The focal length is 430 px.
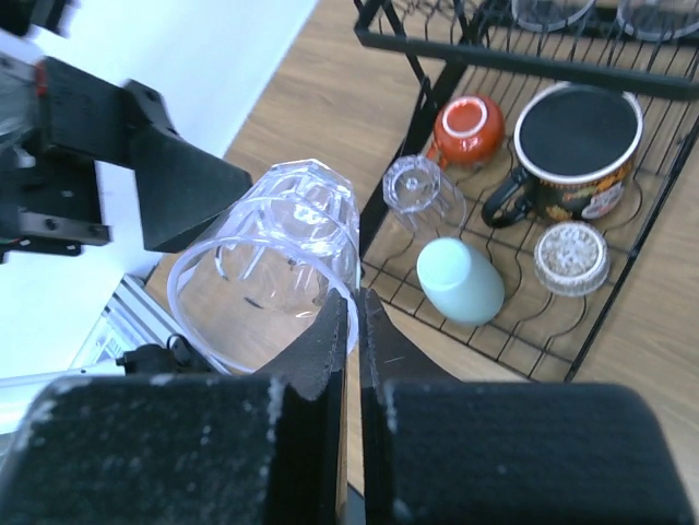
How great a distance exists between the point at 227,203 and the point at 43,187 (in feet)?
0.303

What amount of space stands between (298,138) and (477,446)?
77.5 centimetres

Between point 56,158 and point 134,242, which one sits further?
point 134,242

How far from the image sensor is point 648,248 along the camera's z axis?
0.462 m

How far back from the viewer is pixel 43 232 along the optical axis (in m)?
0.201

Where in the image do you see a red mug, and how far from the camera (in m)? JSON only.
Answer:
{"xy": [470, 126], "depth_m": 0.524}

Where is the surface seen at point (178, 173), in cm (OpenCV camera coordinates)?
(-9.5, -5.4, 23.1)

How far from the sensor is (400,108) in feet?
2.252

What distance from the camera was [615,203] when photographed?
0.456 m

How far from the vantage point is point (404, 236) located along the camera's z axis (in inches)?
23.71

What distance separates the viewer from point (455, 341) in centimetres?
51.6

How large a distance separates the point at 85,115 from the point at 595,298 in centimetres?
48.3

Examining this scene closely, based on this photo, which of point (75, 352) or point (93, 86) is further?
point (75, 352)

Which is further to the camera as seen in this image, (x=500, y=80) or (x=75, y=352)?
(x=75, y=352)

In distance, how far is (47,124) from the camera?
0.215 m

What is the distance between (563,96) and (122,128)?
1.295 ft

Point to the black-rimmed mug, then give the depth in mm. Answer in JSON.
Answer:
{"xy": [577, 137], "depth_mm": 402}

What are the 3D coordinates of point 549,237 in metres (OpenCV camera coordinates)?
(0.210, -0.038, 0.459)

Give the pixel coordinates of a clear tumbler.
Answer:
[271,260]

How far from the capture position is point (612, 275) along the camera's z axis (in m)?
0.462
